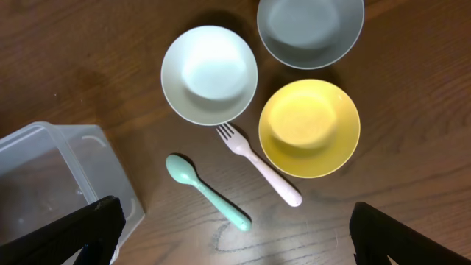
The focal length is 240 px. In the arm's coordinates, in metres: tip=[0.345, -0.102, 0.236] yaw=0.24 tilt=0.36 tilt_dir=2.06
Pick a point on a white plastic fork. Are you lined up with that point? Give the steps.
White plastic fork: at (236, 142)
Going straight down, the gripper lands at: (250, 142)
Offset right in the picture ≈ -0.018 m
Offset up in the picture ≈ 0.000 m
Picture right, in the arm's axes = (cos(yaw), sin(yaw)) = (cos(0.24), sin(0.24)) = (0.971, 0.238)
Picture up, in the arm's axes = (-sin(yaw), cos(yaw)) = (-0.238, 0.971)
Move = offset right * picture right + offset up * picture up = -0.018 * (0.971, 0.238) + 0.000 * (-0.238, 0.971) = (-0.017, -0.004) m
Target = tip + move = (0.345, -0.102) + (-0.017, -0.004) = (0.328, -0.106) m
Distance to move = sqrt((-0.017)^2 + (-0.004)^2) = 0.017 m
Lined up (within 0.02 m)? 0.017 < 0.02, so yes
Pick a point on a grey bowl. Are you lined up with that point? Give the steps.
Grey bowl: at (310, 29)
Going straight down, the gripper lands at: (250, 142)
Offset right in the picture ≈ 0.077 m
Offset up in the picture ≈ 0.152 m
Picture right, in the arm's axes = (cos(yaw), sin(yaw)) = (cos(0.24), sin(0.24)) = (0.971, 0.238)
Picture up, in the arm's axes = (-sin(yaw), cos(yaw)) = (-0.238, 0.971)
Move = offset right * picture right + offset up * picture up = 0.077 * (0.971, 0.238) + 0.152 * (-0.238, 0.971) = (0.039, 0.166) m
Target = tip + move = (0.345, -0.102) + (0.039, 0.166) = (0.384, 0.064) m
Distance to move = sqrt(0.039^2 + 0.166^2) = 0.171 m
Lined up (within 0.02 m)? 0.171 >= 0.02, so no
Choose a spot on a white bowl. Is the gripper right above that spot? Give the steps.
White bowl: at (210, 73)
Going straight down, the gripper lands at: (250, 142)
Offset right in the picture ≈ -0.057 m
Offset up in the picture ≈ 0.095 m
Picture right, in the arm's axes = (cos(yaw), sin(yaw)) = (cos(0.24), sin(0.24)) = (0.971, 0.238)
Picture up, in the arm's axes = (-sin(yaw), cos(yaw)) = (-0.238, 0.971)
Move = offset right * picture right + offset up * picture up = -0.057 * (0.971, 0.238) + 0.095 * (-0.238, 0.971) = (-0.078, 0.079) m
Target = tip + move = (0.345, -0.102) + (-0.078, 0.079) = (0.267, -0.023) m
Distance to move = sqrt((-0.078)^2 + 0.079^2) = 0.111 m
Lined up (within 0.02 m)? 0.111 >= 0.02, so no
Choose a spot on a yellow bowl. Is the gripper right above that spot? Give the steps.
Yellow bowl: at (310, 118)
Going straight down, the gripper lands at: (250, 142)
Offset right in the picture ≈ 0.081 m
Offset up in the picture ≈ 0.034 m
Picture right, in the arm's axes = (cos(yaw), sin(yaw)) = (cos(0.24), sin(0.24)) = (0.971, 0.238)
Picture up, in the arm's axes = (-sin(yaw), cos(yaw)) = (-0.238, 0.971)
Move = offset right * picture right + offset up * picture up = 0.081 * (0.971, 0.238) + 0.034 * (-0.238, 0.971) = (0.071, 0.052) m
Target = tip + move = (0.345, -0.102) + (0.071, 0.052) = (0.416, -0.050) m
Distance to move = sqrt(0.071^2 + 0.052^2) = 0.088 m
Lined up (within 0.02 m)? 0.088 >= 0.02, so no
